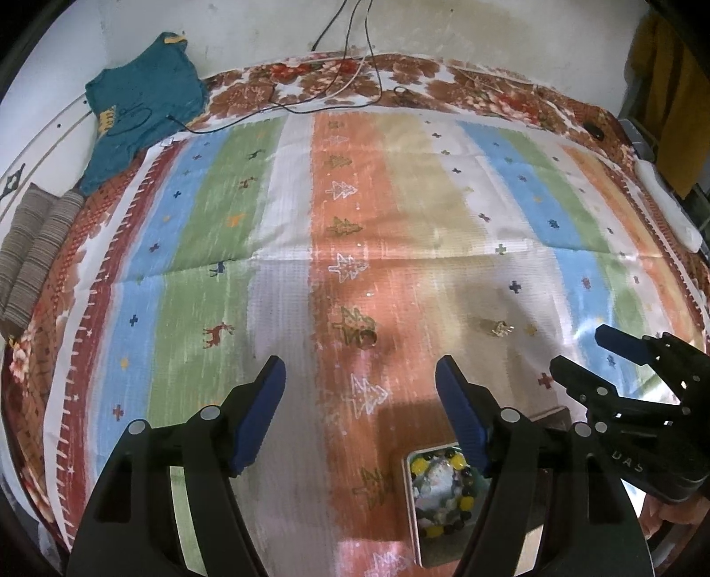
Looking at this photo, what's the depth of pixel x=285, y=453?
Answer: Close to 18.9 centimetres.
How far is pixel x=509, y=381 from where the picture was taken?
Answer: Its depth is about 23.1 centimetres.
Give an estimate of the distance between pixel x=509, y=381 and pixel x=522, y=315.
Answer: Close to 7.9 centimetres.
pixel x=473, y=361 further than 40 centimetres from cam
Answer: no
